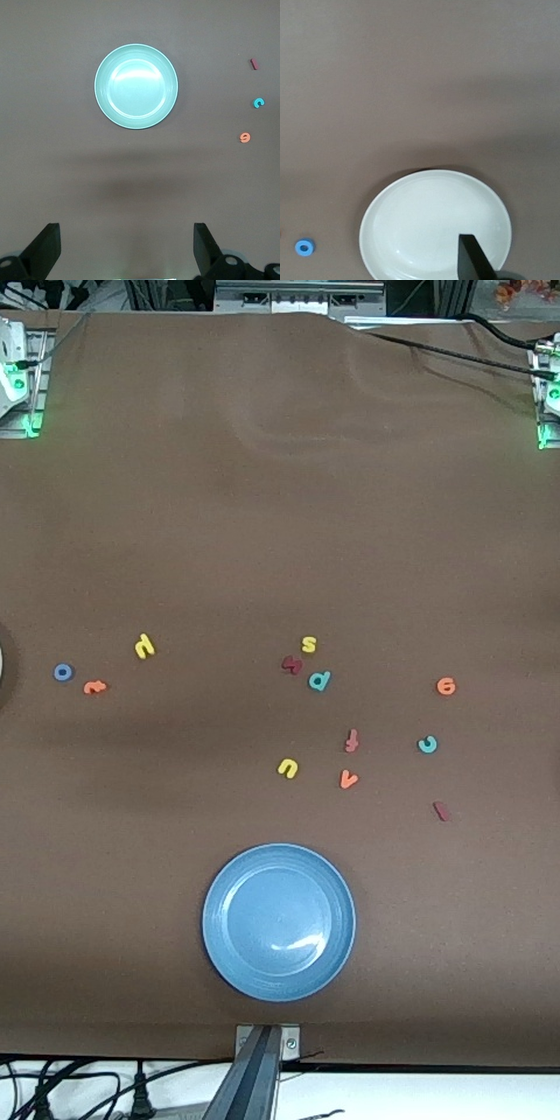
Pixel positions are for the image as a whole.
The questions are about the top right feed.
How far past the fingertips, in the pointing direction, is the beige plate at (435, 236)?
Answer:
Close to 25.0 cm.
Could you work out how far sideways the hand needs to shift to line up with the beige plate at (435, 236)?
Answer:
About 7.6 cm to the right.
